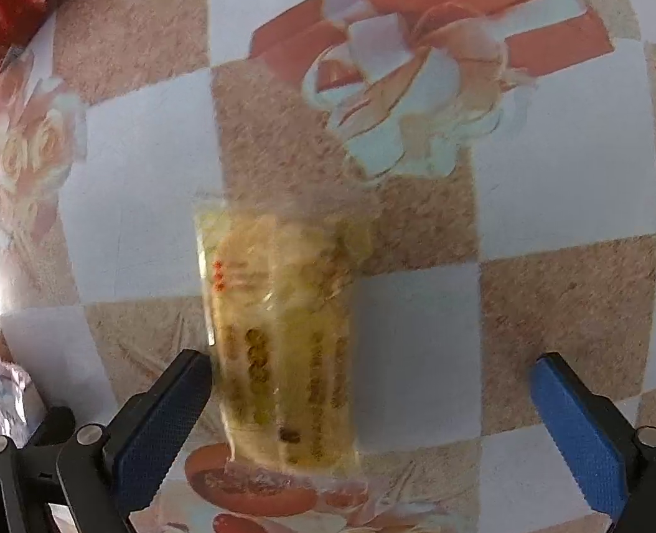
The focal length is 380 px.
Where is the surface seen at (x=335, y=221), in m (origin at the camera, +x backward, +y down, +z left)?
(-0.104, -0.012, -0.002)

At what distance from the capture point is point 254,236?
9.9 centimetres

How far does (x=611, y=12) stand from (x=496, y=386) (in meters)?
0.131

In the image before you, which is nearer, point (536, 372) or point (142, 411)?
point (142, 411)

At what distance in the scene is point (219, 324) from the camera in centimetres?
10.5

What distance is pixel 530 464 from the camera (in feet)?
0.404

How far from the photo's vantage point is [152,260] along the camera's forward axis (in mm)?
113

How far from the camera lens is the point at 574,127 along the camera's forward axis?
0.287ft

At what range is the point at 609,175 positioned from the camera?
0.298 feet

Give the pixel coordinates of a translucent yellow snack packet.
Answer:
(282, 341)

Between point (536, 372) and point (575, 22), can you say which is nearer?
point (575, 22)

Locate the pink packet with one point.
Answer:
(2, 397)

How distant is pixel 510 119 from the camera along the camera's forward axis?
90 millimetres

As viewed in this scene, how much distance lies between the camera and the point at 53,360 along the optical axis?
0.133 meters

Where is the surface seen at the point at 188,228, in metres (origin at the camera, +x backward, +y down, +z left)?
(-0.109, -0.011, 0.042)

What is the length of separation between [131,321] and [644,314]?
7.12 inches

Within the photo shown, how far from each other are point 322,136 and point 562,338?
0.098 meters
